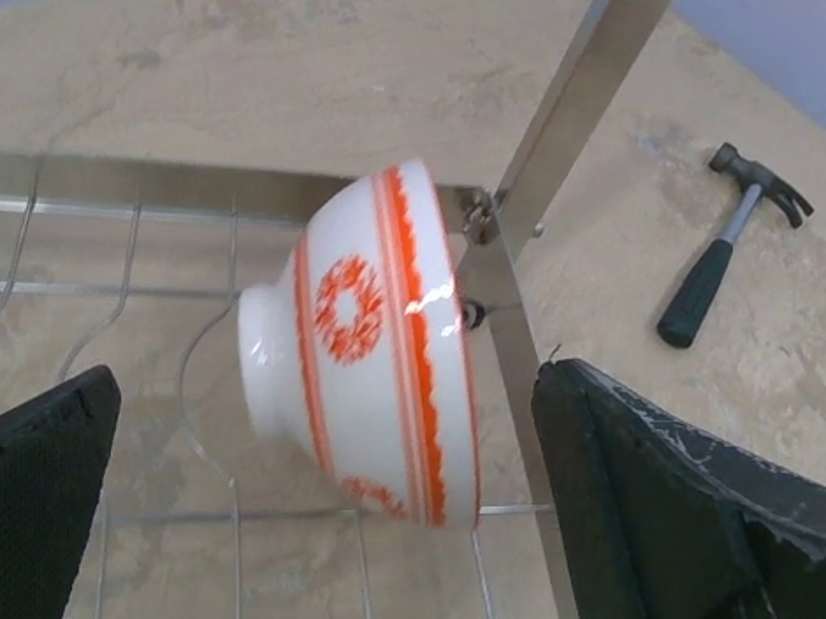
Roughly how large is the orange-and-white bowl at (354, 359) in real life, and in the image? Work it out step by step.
Actual size ≈ 8.6 cm
Opposite edges: (334, 197), (373, 509)
Apparent size = sqrt((373 - 334)^2 + (509 - 197)^2) = 314 px
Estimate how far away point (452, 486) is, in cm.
18.9
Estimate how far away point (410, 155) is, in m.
0.419
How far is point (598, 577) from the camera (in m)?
0.115
